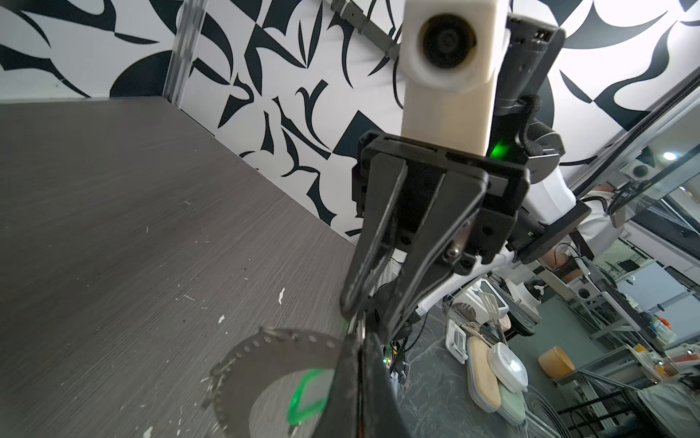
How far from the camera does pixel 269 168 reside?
771 mm

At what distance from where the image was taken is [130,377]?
0.28 meters

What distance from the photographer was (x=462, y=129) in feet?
0.42

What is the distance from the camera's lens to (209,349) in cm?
34.5

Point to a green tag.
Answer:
(307, 395)

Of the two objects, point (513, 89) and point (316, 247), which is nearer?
point (513, 89)

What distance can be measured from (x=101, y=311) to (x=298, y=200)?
0.53 m

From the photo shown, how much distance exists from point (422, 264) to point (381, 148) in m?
0.07

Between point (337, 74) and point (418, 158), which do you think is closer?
point (418, 158)

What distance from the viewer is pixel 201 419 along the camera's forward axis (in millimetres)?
294

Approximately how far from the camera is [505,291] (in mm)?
1213

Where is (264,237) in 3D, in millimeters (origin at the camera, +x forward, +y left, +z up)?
(551, 213, -58)

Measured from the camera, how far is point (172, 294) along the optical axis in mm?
365

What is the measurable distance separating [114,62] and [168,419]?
0.69 metres

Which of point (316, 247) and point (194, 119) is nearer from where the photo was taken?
point (316, 247)

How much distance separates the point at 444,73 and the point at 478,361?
72.9 cm

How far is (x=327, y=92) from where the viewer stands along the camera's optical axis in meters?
0.65

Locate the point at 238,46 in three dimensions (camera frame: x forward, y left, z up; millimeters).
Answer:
(652, 323, 405)
